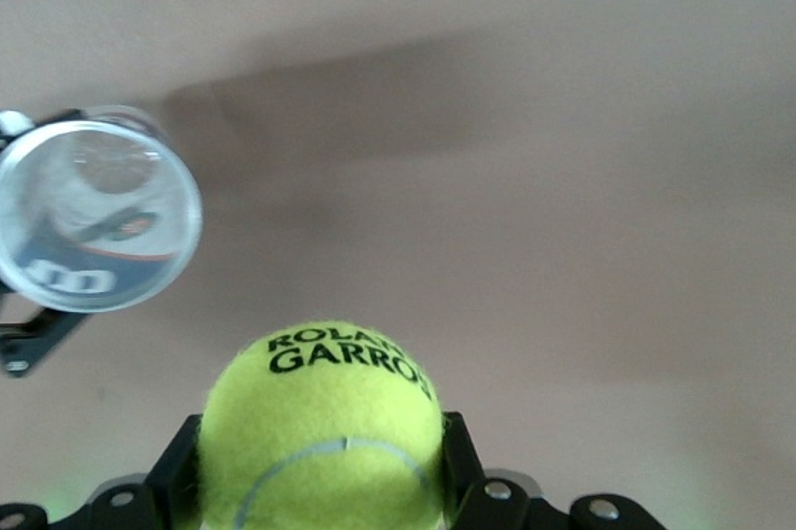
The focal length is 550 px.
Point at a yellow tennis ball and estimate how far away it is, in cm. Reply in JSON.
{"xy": [321, 435], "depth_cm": 11.9}
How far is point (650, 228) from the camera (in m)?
0.389
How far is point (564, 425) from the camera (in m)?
0.480
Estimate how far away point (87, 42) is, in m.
0.403
